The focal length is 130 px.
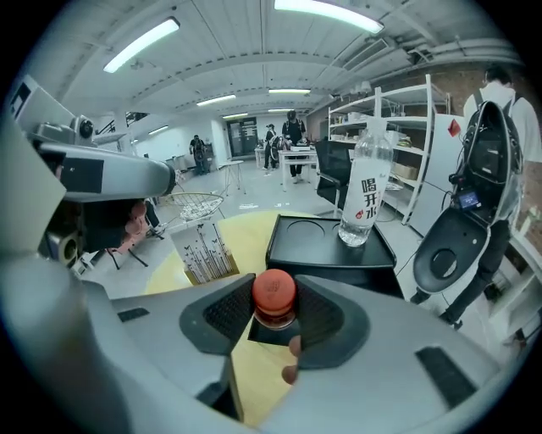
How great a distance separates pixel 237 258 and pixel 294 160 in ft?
8.701

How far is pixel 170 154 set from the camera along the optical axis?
4.516m

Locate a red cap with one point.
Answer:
(275, 292)

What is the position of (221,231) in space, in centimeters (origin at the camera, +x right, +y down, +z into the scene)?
(-18.5, 6.8, 42.1)

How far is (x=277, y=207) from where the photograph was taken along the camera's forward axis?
213.4cm

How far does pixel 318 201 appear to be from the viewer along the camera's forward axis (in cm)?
221.0

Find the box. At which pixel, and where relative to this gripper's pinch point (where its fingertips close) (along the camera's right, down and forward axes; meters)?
(322,247), offset (0.101, 0.016, 0.131)

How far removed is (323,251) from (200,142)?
238.11 inches

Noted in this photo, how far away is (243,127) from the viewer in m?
4.919

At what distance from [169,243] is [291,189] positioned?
2.439m

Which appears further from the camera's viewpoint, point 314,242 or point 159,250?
point 159,250

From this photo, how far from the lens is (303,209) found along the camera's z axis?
1.994m

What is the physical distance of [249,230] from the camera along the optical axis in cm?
41.8

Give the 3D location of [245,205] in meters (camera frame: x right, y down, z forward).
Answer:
(-0.537, -0.125, 2.274)

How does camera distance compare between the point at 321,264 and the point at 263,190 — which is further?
the point at 263,190

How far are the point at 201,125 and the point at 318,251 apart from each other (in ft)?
21.385

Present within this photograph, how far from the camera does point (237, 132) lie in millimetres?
4992

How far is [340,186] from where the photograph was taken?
1.051 m

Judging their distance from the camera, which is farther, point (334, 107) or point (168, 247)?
point (334, 107)
